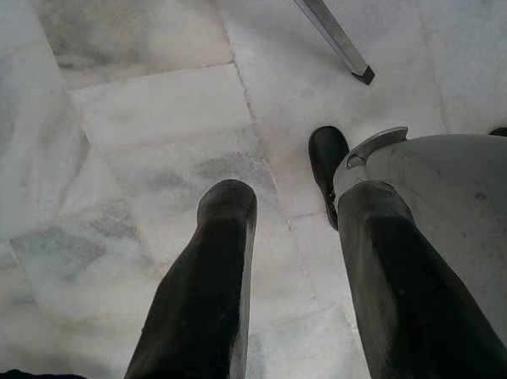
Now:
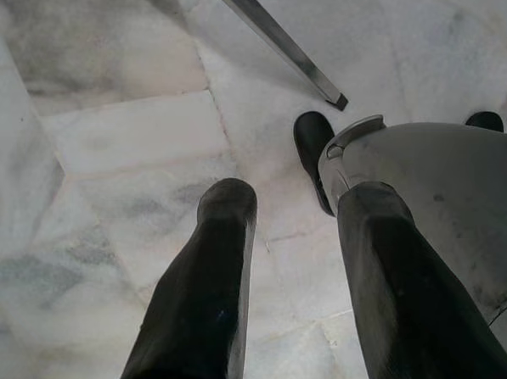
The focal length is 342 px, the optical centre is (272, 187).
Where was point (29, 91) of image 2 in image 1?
[59, 64]
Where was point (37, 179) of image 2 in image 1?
[64, 151]
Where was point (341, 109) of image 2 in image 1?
[368, 83]
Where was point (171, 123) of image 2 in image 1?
[195, 96]
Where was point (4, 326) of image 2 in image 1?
[30, 296]
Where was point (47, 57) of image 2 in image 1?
[77, 30]
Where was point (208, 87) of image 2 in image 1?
[233, 60]
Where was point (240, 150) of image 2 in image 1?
[264, 124]
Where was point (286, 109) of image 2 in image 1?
[311, 83]
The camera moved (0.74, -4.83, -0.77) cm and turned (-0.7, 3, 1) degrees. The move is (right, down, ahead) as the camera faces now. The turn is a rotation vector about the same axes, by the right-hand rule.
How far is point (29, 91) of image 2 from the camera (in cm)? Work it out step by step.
In image 1: (59, 64)
Lens distortion: too large to triangulate
Estimated depth ≈ 54.2 cm
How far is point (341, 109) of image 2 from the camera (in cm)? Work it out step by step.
In image 1: (368, 83)
Lens distortion: small
With the camera's turn undone = (368, 83) rotated by (0.7, -3, -1) degrees = (347, 78)
Parallax in y = 78 - 109 = -31 px
Pixels from centre = 78 - 187 = -109 px
Depth = (focal length * move down - pixels from centre * move ahead) / parallax = (342 * (-4.83) - (-109) * (-0.77)) / (-31) = (-1651.86 - 83.93) / (-31) = -1735.79 / (-31) = 56.0 cm
